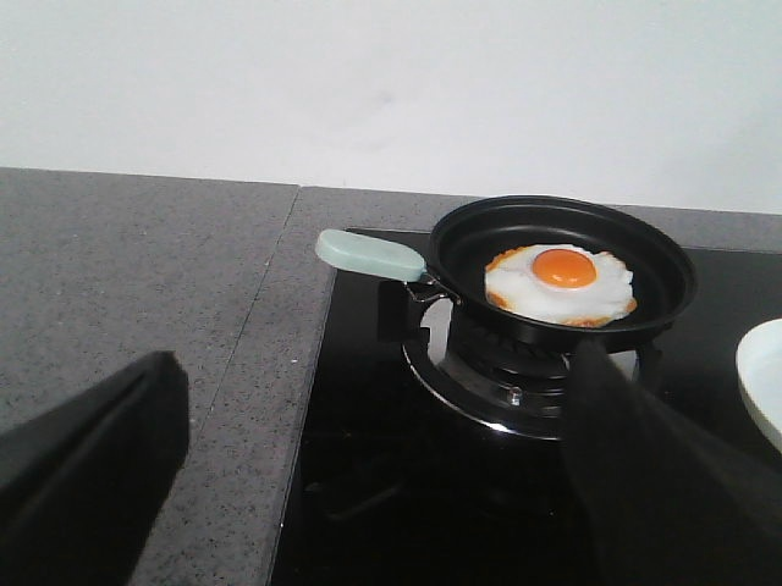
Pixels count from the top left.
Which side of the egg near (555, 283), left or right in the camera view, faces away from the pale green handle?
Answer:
Right
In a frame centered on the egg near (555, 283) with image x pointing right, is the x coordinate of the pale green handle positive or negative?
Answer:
Negative
